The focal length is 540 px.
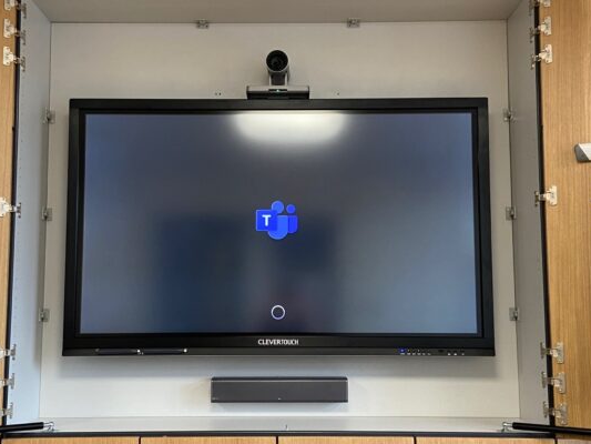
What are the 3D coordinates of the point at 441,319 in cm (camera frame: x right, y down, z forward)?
(68, 45, 254)

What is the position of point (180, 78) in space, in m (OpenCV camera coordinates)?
(-0.59, -0.73, 2.77)

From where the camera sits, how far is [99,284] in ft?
8.29

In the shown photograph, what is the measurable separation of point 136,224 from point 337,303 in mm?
1015

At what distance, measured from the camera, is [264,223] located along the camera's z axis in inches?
101

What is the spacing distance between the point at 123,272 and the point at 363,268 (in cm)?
112

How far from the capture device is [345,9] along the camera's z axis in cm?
269

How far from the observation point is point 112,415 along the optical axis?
2574mm

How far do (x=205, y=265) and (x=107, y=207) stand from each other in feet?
1.80

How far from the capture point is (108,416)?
2.57 meters

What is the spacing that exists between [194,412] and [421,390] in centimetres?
109

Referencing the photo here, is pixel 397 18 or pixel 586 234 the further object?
pixel 397 18

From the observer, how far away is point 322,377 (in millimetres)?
2572

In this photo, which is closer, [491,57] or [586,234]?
[586,234]

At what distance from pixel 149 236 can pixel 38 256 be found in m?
0.56

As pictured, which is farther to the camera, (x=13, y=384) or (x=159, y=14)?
(x=159, y=14)

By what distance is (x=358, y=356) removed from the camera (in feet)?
8.63

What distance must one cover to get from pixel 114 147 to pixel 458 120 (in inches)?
64.9

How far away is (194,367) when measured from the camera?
103 inches

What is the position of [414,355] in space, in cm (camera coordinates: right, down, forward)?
(54, 61, 251)

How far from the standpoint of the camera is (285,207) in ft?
8.44
